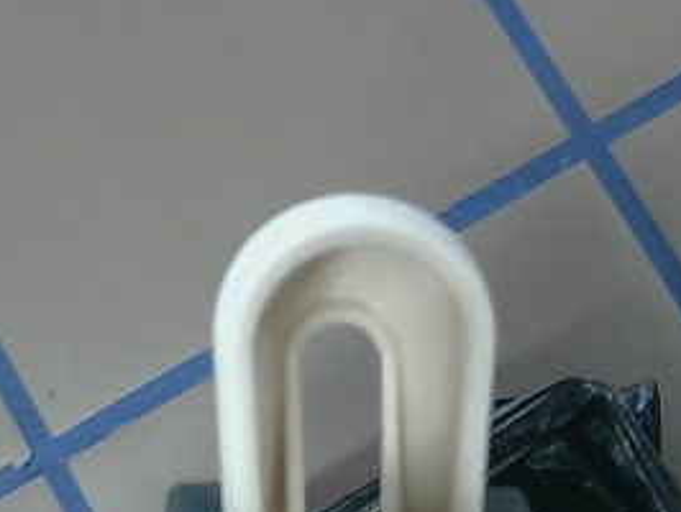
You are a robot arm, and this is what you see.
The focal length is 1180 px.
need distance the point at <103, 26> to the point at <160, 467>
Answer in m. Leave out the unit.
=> 0.175
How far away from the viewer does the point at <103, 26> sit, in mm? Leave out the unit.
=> 468
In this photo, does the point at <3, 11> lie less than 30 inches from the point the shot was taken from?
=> yep
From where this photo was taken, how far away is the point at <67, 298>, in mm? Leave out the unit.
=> 444
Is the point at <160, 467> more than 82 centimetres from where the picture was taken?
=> nope
